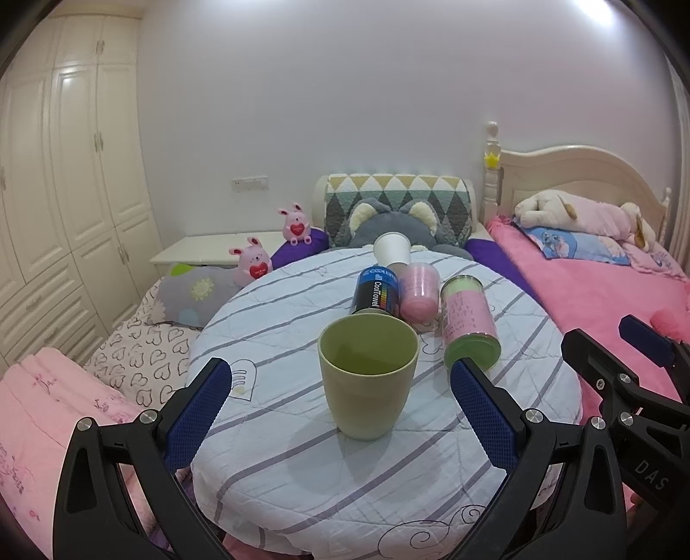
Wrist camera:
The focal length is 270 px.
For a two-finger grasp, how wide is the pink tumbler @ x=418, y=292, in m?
Maybe 0.053 m.

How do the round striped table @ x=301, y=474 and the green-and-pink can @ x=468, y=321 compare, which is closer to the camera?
The round striped table is the nearer one.

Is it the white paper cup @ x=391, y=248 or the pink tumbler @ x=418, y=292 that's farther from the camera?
The white paper cup, by depth.

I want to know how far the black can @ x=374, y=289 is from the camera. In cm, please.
33.0 cm.

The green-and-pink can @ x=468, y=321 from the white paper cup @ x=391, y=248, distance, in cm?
The distance is about 22.2 cm.

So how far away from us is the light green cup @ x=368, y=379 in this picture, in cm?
16.3 cm from the camera.

